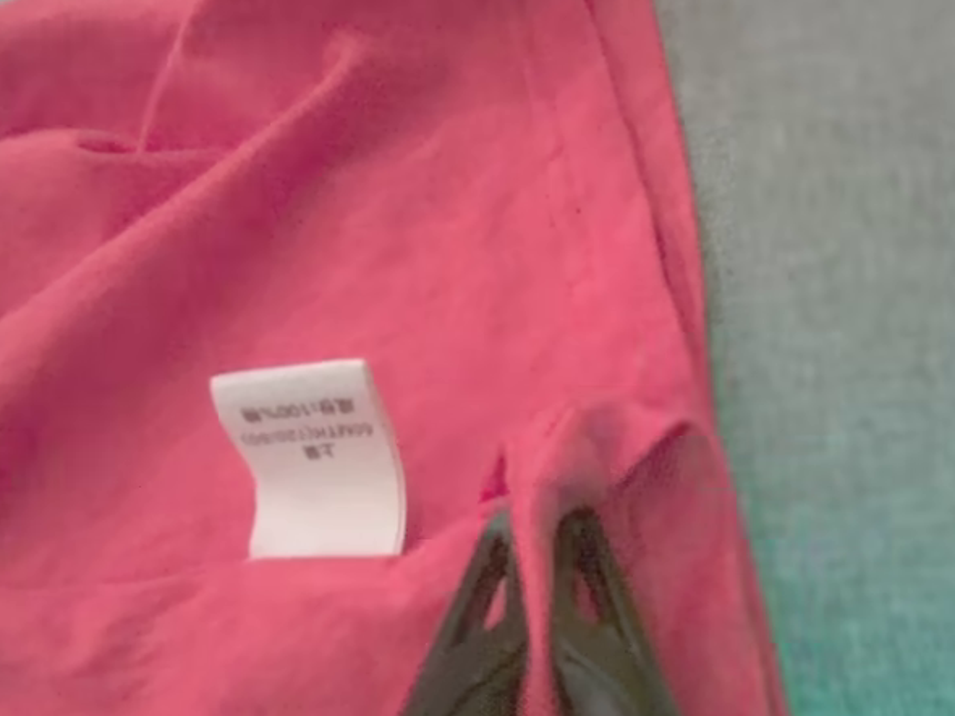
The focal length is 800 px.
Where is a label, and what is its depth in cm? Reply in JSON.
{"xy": [309, 460], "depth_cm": 12.4}
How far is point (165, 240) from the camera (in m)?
0.146
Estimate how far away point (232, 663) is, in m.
0.115
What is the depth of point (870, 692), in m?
0.103
